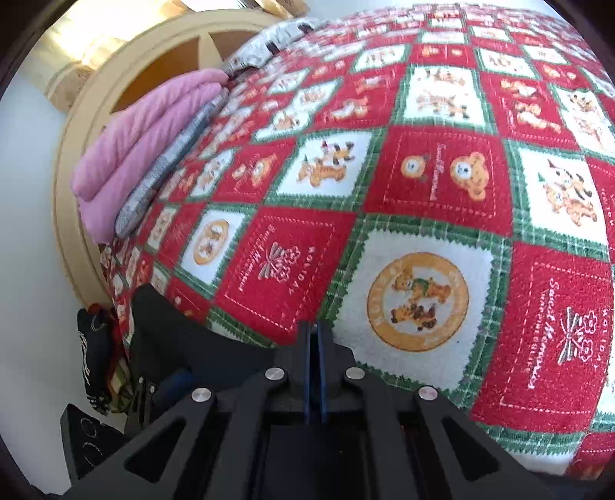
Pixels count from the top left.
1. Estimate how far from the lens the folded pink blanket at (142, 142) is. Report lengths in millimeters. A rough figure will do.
412 mm.
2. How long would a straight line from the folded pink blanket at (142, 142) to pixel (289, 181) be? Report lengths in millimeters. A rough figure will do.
499 mm.
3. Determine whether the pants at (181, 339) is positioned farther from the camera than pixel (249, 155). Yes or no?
No.
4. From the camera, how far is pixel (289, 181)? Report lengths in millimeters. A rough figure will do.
197 mm.
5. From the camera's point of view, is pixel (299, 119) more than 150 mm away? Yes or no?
Yes.
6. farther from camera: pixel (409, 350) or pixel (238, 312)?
Pixel (238, 312).
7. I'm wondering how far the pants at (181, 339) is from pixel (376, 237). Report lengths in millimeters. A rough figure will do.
164 mm.
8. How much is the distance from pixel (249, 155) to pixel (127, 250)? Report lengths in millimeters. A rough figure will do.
439 mm.
